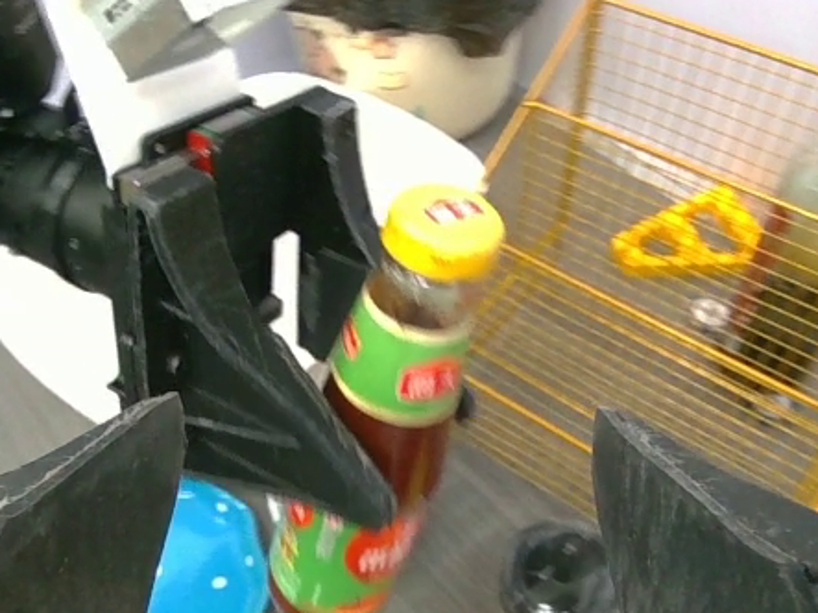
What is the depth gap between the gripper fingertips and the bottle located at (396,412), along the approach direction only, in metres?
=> That'd be 0.052 metres.
